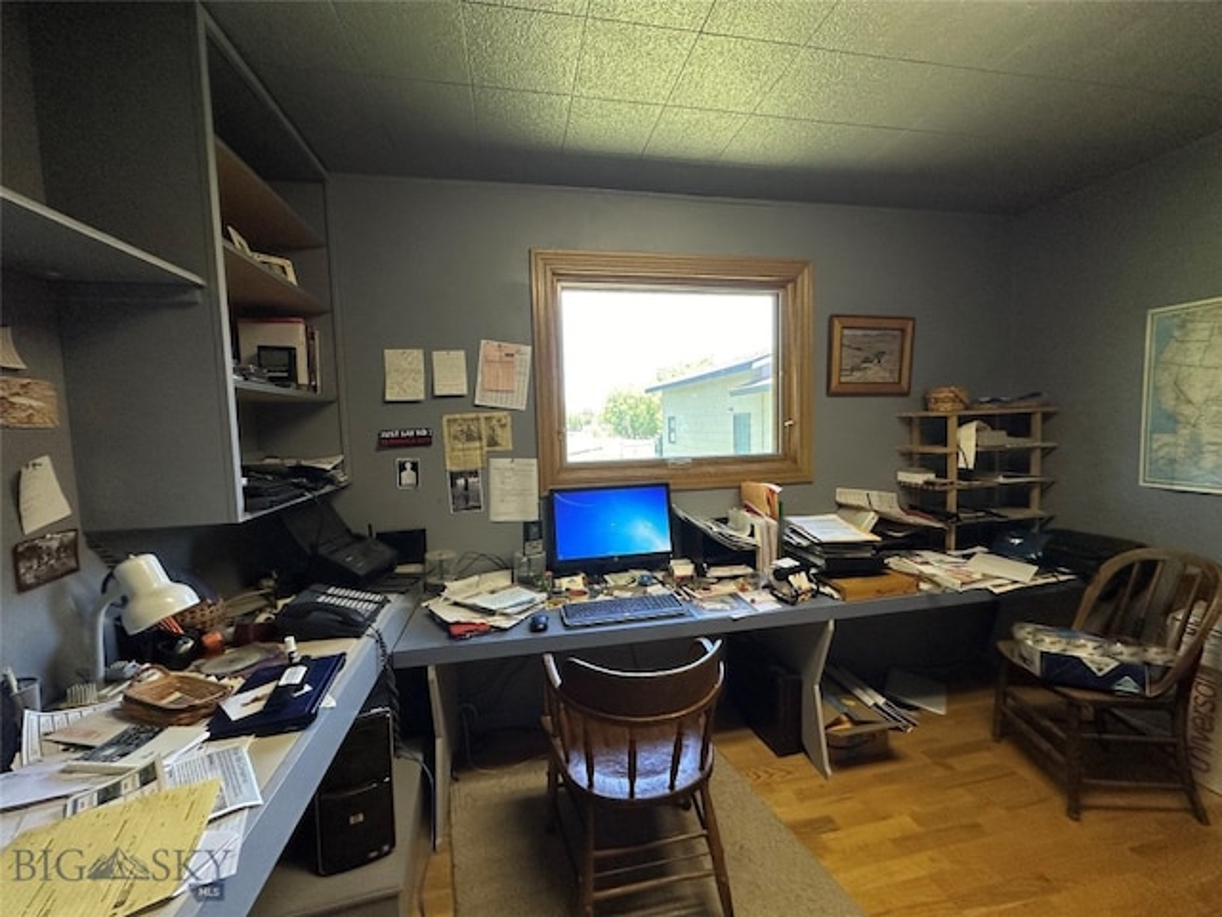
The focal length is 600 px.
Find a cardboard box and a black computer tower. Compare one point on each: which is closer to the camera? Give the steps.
Cardboard box: at (1085, 660), depth ≈ 171.2 cm
Black computer tower: at (354, 801), depth ≈ 133.6 cm
Comparison: 133.6 < 171.2
Closer to the camera: black computer tower
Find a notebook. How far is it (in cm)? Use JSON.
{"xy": [289, 709], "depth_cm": 113.0}
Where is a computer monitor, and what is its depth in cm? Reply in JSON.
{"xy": [608, 528], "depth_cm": 208.5}
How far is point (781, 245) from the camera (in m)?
2.268
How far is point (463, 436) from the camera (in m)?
2.073
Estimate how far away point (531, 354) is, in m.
2.091
